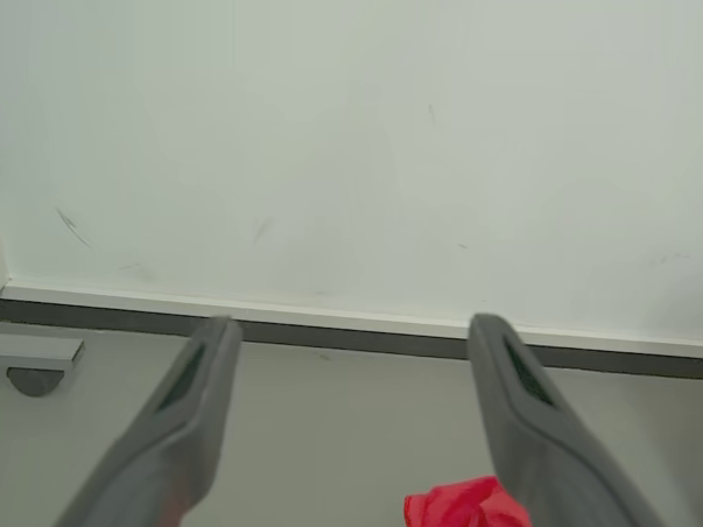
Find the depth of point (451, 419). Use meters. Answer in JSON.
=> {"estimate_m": 0.773}
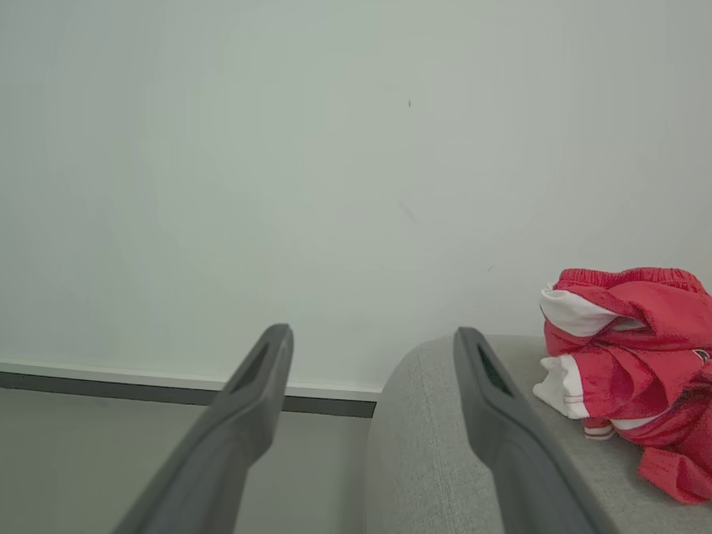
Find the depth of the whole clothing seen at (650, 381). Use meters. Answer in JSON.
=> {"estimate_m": 0.257}
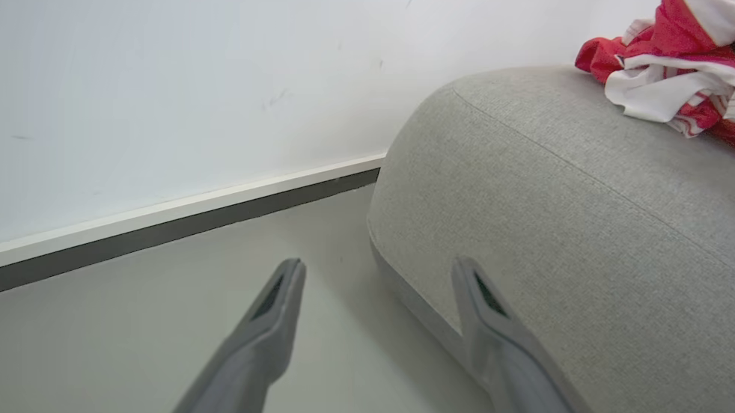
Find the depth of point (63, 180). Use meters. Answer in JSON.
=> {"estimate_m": 0.419}
